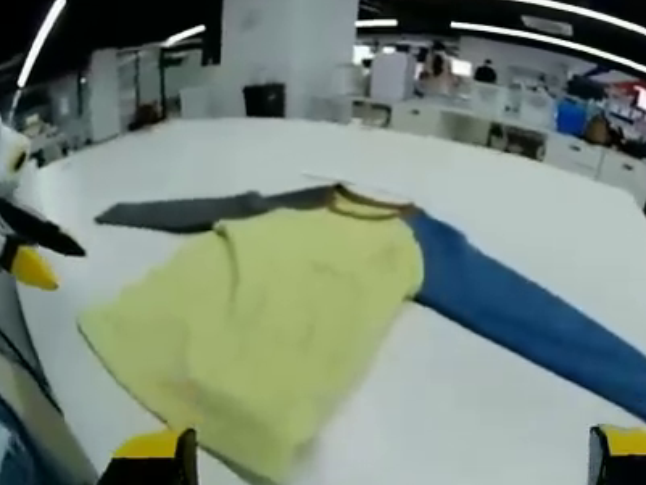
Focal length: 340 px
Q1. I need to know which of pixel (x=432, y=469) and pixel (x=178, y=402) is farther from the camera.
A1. pixel (x=178, y=402)

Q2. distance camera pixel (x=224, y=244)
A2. about 44.3 cm

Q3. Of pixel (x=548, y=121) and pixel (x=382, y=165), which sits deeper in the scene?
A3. pixel (x=548, y=121)

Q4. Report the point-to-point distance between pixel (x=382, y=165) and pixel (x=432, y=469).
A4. about 68.1 cm

